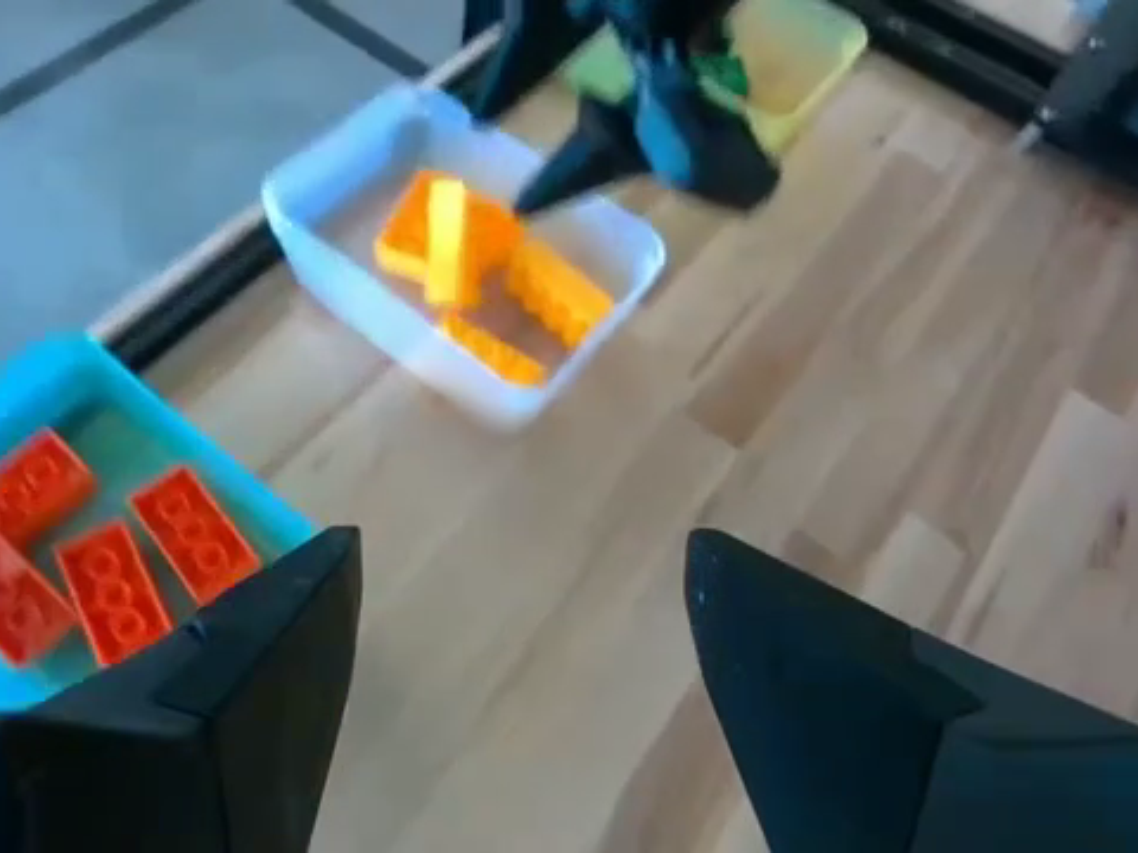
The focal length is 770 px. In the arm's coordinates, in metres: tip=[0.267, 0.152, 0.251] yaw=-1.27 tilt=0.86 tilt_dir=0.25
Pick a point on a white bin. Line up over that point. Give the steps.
White bin: pixel (333, 190)
Spot straight below the gripper: (457, 765)
Offset right in the picture ~ -0.075 m
Offset up in the picture ~ 0.304 m
Picture right, in the arm's axes = (cos(yaw), sin(yaw)) = (cos(-1.27), sin(-1.27)) = (0.296, -0.955)
Picture up, in the arm's axes = (-sin(yaw), cos(yaw)) = (0.955, 0.296)
Move = offset right * picture right + offset up * picture up = -0.075 * (0.296, -0.955) + 0.304 * (0.955, 0.296) = (0.268, 0.162) m
New position = tip + move = (0.267, 0.152) + (0.268, 0.162) = (0.535, 0.314) m
Length of the move = sqrt(0.268**2 + 0.162**2) = 0.313 m
Lined up before moving (within 0.02 m)? 0.313 >= 0.02, so no
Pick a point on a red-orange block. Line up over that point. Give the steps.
Red-orange block: pixel (190, 529)
Spot straight below the gripper: (457, 765)
Offset right in the picture ~ -0.124 m
Offset up in the picture ~ 0.097 m
Picture right, in the arm's axes = (cos(yaw), sin(yaw)) = (cos(-1.27), sin(-1.27)) = (0.296, -0.955)
Picture up, in the arm's axes = (-sin(yaw), cos(yaw)) = (0.955, 0.296)
Move = offset right * picture right + offset up * picture up = -0.124 * (0.296, -0.955) + 0.097 * (0.955, 0.296) = (0.056, 0.147) m
New position = tip + move = (0.267, 0.152) + (0.056, 0.147) = (0.323, 0.299) m
Length of the move = sqrt(0.056**2 + 0.147**2) = 0.157 m
Lined up before moving (within 0.02 m)? 0.157 >= 0.02, so no
